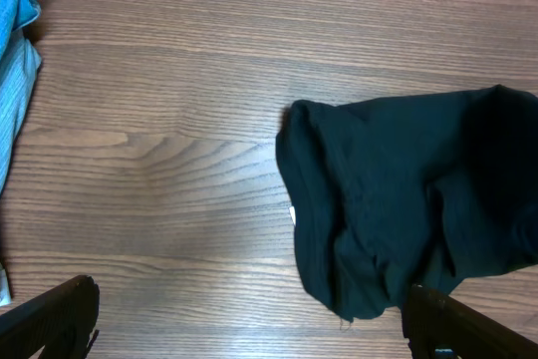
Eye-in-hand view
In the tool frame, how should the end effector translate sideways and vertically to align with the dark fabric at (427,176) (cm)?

right 19.2 cm, then down 7.9 cm

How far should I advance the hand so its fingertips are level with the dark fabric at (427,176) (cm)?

25.0 cm

